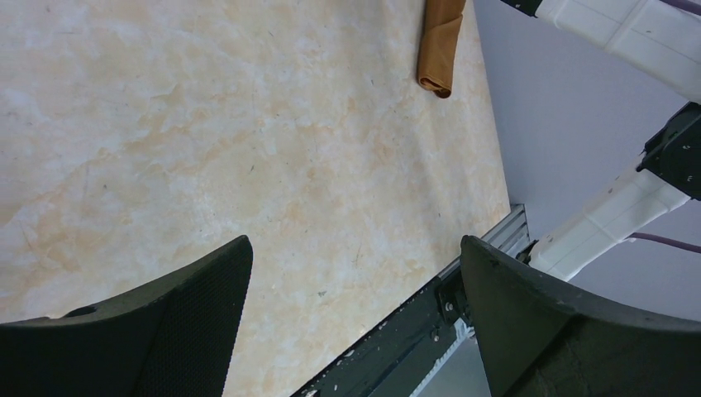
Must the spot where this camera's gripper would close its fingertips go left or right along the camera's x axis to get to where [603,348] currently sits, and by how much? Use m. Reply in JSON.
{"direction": "right", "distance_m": 0.044}

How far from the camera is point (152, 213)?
0.281m

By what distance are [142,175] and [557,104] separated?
2.439 feet

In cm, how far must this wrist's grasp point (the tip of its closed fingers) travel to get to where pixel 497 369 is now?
6.8

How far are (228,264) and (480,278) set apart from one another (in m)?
0.087

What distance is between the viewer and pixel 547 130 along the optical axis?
74.4 centimetres

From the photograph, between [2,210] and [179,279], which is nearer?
[179,279]

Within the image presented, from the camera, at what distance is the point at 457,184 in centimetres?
62.6

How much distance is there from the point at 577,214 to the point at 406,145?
24.1 centimetres

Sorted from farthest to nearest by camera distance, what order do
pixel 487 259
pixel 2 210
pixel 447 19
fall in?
pixel 447 19 → pixel 2 210 → pixel 487 259

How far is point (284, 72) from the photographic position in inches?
14.94

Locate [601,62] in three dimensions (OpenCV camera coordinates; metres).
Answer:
(0.450, -0.250, 0.648)

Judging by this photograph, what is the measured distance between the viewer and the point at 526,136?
2.546ft

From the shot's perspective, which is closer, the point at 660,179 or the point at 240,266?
the point at 240,266

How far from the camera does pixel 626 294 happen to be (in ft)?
2.447

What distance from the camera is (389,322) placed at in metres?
0.472

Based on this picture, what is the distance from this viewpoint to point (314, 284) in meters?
0.391

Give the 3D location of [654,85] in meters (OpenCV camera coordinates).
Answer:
(0.515, -0.195, 0.611)

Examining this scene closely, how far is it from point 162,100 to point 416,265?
0.385 meters

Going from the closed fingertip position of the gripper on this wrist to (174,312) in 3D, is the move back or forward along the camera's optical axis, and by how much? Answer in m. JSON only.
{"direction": "back", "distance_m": 0.064}

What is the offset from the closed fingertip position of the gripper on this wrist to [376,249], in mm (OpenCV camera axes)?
(26, 47, 317)

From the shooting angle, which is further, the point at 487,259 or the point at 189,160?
the point at 189,160

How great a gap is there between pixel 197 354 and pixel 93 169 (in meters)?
0.224

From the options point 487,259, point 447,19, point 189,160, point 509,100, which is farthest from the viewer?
point 509,100

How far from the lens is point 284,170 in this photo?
1.221ft

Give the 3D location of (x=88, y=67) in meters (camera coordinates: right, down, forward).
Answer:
(-0.194, -0.095, 0.256)

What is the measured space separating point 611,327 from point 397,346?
45.4 centimetres
